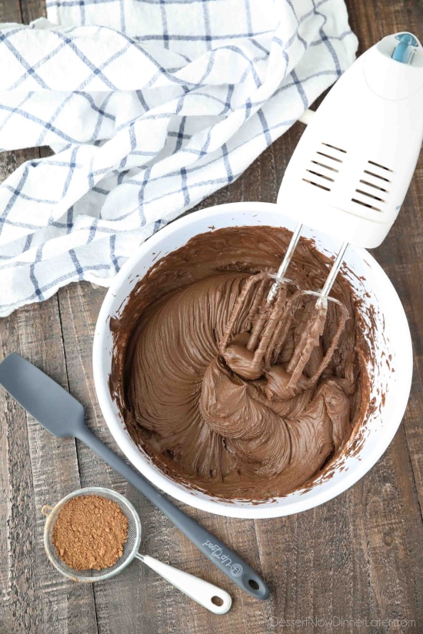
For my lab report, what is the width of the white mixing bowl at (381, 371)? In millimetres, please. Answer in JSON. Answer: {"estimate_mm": 232}
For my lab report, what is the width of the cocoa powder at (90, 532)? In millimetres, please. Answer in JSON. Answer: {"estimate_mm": 61}
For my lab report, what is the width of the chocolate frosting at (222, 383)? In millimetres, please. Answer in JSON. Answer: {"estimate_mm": 202}
